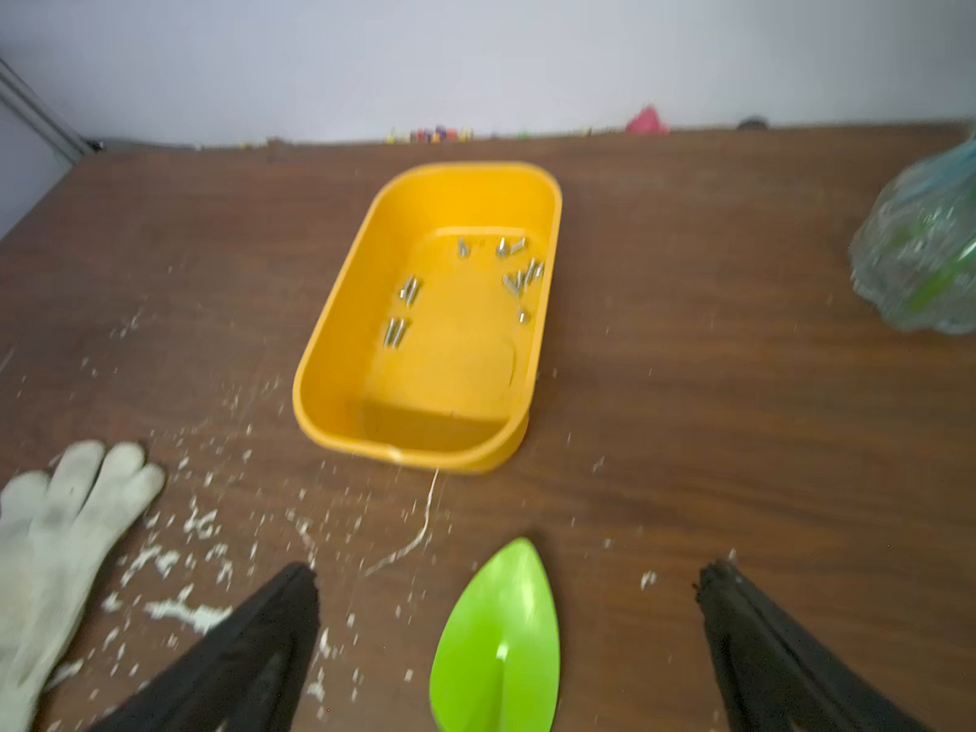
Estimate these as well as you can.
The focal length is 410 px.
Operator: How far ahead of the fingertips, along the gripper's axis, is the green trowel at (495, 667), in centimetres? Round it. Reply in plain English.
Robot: The fingertips would draw even with the green trowel at (495, 667) after a forward move of 8 cm.
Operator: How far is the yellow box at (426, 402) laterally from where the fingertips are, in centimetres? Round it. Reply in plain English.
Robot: Seen from the wrist camera, the yellow box at (426, 402) is offset from the fingertips by 6 cm to the left.
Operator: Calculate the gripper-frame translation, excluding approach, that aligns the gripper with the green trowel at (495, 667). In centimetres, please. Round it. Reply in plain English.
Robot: Depth aside, aligning with the green trowel at (495, 667) needs a move of 0 cm to the left and 17 cm down.
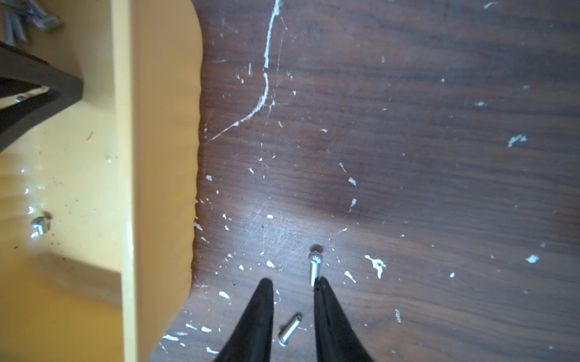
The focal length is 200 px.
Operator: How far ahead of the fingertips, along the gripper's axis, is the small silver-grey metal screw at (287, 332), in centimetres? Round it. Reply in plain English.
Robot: The fingertips would draw even with the small silver-grey metal screw at (287, 332) after a forward move of 3 cm.
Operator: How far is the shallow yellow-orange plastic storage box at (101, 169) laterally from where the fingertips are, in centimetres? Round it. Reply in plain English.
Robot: Seen from the wrist camera, the shallow yellow-orange plastic storage box at (101, 169) is offset from the fingertips by 14 cm to the left.
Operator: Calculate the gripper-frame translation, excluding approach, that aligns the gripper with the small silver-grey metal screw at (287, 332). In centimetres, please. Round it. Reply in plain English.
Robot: Depth aside, aligning with the small silver-grey metal screw at (287, 332) needs a move of 0 cm to the left and 8 cm down.
